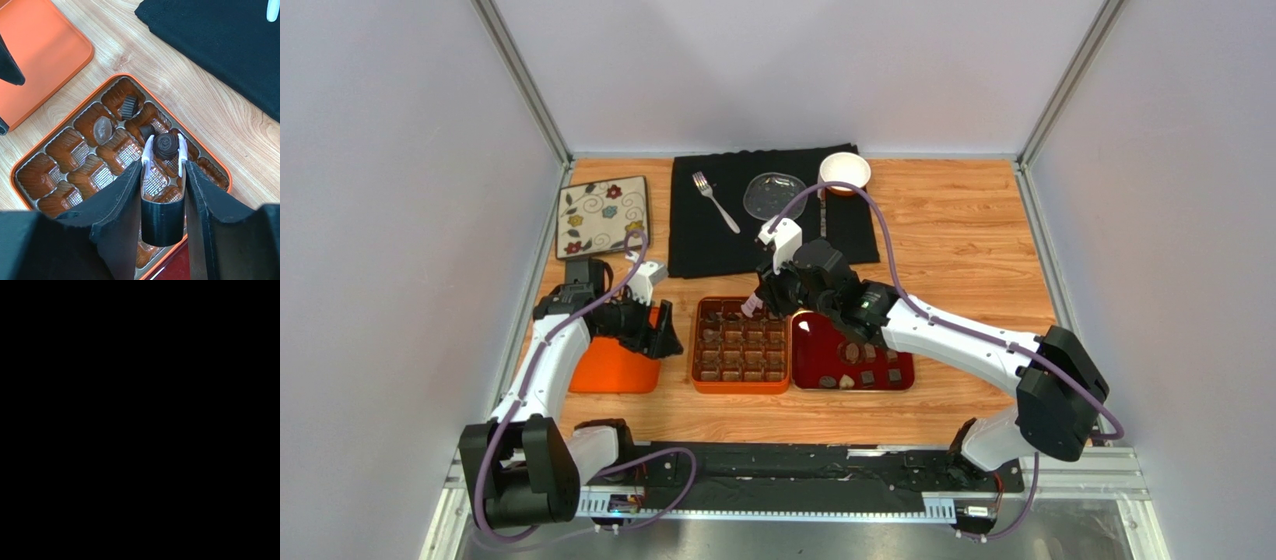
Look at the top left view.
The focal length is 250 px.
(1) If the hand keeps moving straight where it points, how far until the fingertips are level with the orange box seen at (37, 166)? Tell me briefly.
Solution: 7.8 cm or so.
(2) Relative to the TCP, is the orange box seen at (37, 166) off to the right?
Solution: no
